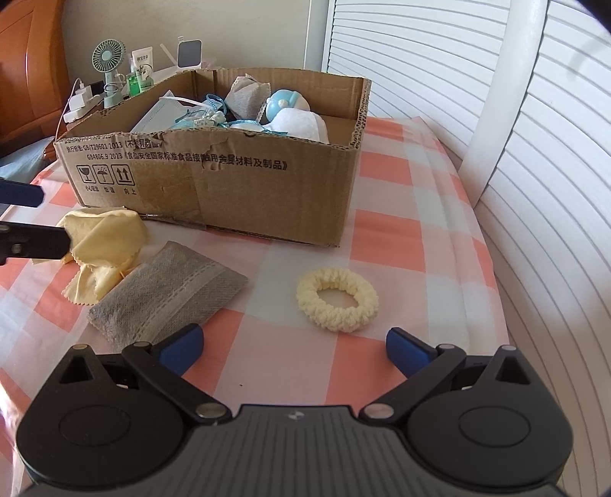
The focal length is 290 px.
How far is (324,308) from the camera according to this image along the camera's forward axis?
157 mm

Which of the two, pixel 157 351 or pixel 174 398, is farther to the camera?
pixel 157 351

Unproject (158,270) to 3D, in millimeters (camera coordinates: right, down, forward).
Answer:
(-87, 5, 163)

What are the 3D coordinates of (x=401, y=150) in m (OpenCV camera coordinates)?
(0.127, -0.138, 0.316)

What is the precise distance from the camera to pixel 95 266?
0.168 metres

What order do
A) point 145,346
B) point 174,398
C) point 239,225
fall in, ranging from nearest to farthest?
point 174,398
point 145,346
point 239,225

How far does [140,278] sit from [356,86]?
12.95 inches

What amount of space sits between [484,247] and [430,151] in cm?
17.0

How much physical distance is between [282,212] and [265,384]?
102 millimetres

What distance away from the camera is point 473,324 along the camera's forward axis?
162 mm

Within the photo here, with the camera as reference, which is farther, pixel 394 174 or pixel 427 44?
pixel 427 44

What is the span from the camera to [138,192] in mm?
190

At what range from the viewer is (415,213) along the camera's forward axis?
23.3cm

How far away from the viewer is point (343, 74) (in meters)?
0.690

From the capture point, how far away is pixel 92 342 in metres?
0.138

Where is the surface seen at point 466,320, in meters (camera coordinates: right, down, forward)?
(0.112, 0.039, 0.164)

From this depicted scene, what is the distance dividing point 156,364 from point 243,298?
94mm

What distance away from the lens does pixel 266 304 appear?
0.556 ft

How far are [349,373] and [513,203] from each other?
0.261m

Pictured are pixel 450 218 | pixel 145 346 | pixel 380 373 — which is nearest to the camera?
pixel 145 346

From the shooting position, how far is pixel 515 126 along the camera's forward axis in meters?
0.211

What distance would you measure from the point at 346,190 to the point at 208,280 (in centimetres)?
9.5
